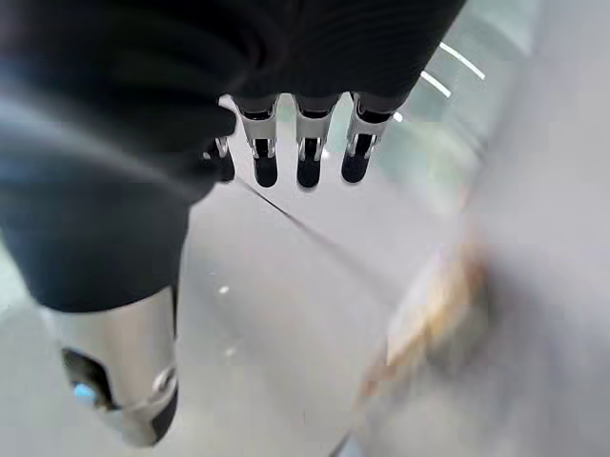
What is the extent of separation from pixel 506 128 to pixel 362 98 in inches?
12.77

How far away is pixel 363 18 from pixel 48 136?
7.2 cm

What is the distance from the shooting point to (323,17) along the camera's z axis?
7.1cm

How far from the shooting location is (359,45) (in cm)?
7.9

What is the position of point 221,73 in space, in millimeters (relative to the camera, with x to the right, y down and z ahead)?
(-13, -33, 59)

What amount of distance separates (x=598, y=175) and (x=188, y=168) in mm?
408

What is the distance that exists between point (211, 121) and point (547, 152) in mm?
394

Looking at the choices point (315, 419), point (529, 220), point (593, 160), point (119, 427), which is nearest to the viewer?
point (119, 427)

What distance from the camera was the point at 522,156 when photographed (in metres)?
0.337

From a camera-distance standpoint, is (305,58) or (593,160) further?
(593,160)

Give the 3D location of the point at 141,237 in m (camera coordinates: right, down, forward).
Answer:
(-0.027, -0.001, 0.055)

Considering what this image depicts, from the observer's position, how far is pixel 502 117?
332mm

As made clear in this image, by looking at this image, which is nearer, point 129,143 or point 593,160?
point 129,143

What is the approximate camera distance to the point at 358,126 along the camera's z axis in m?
0.139

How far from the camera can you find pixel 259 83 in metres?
0.083

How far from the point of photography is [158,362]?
67mm

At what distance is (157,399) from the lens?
0.073 m

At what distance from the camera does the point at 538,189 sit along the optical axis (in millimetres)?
341

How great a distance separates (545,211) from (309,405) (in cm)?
87.7

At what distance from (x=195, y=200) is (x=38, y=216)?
0.029 m

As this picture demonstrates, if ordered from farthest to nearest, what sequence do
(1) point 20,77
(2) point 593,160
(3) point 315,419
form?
(3) point 315,419, (2) point 593,160, (1) point 20,77

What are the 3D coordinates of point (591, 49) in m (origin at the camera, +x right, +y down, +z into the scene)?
(0.266, -0.170, 0.256)

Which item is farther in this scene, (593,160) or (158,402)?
(593,160)
